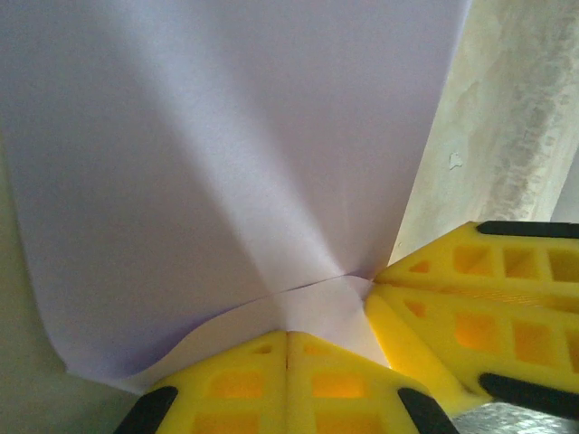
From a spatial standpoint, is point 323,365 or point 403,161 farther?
point 403,161

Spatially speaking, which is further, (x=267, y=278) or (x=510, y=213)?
(x=510, y=213)

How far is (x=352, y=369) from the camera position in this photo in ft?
0.236

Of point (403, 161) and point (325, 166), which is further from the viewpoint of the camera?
point (403, 161)

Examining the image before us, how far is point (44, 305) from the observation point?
0.159 feet

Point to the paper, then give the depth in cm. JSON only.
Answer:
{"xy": [227, 136], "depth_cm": 6.1}

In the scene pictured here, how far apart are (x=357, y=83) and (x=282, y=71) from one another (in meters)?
0.024

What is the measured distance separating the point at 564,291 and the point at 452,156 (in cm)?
6.8

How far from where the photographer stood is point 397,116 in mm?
100

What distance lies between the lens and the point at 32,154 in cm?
4.2

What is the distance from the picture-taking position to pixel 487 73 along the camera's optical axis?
14.0 centimetres

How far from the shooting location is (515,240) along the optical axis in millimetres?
102

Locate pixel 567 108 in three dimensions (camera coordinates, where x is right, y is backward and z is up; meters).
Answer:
(0.240, -0.298, 0.095)

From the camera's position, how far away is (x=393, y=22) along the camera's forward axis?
85 mm

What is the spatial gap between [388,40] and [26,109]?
0.077 m

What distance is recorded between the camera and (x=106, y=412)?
6.2cm

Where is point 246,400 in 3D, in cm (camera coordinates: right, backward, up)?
(-0.6, -6.1, -3.1)

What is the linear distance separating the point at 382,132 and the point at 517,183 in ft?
0.688
